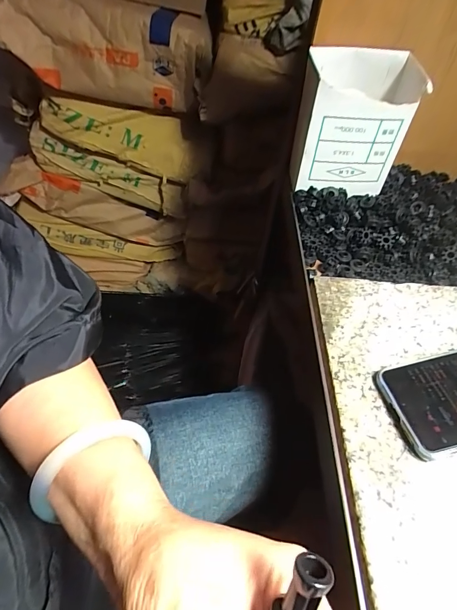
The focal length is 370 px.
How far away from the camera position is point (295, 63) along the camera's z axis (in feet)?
2.599

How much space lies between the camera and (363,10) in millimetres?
447

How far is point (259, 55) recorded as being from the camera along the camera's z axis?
807mm

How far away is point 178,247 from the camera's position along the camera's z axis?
4.044 feet

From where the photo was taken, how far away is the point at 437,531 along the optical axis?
0.793 ft

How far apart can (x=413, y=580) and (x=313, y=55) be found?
49.6cm

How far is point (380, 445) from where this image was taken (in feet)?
0.896

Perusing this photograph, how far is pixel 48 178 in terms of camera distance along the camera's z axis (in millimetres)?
1056

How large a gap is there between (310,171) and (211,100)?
476 mm

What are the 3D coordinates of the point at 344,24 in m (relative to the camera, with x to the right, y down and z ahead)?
(0.147, -0.354, 0.468)

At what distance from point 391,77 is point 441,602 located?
0.511 meters

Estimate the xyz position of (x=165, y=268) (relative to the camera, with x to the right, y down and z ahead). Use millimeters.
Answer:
(-220, -129, 1290)

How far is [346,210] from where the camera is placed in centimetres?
46.1

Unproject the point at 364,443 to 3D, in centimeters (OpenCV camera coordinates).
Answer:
(10.1, 10.2, 27.3)

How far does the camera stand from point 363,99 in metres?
0.399

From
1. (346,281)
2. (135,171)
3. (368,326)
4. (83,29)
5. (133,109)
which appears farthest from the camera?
(135,171)

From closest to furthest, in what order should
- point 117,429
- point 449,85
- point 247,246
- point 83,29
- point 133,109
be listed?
point 117,429
point 449,85
point 83,29
point 133,109
point 247,246

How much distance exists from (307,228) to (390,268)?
0.106 metres

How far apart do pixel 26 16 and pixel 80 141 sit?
0.851ft

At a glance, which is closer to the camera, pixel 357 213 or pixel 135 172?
pixel 357 213

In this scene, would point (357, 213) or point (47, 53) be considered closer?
point (357, 213)

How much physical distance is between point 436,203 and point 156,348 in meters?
0.889

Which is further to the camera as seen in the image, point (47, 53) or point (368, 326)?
point (47, 53)
